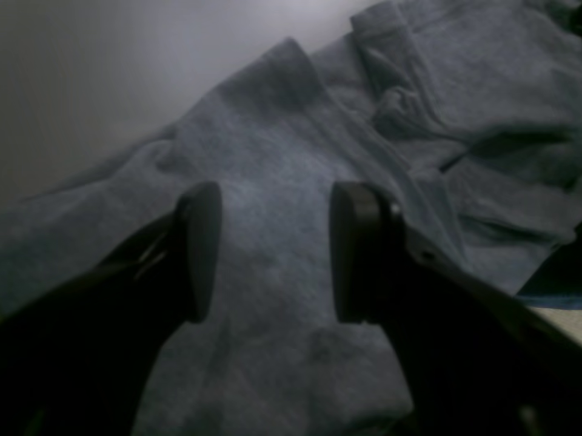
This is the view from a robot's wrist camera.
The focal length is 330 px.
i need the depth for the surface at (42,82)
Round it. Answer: 19 cm or so.
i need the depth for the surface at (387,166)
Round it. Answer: 20 cm or so.
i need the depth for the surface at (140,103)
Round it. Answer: 20 cm or so.
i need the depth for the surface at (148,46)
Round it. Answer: 21 cm or so.
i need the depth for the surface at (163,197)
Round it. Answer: 18 cm or so.
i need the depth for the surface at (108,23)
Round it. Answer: 21 cm or so.
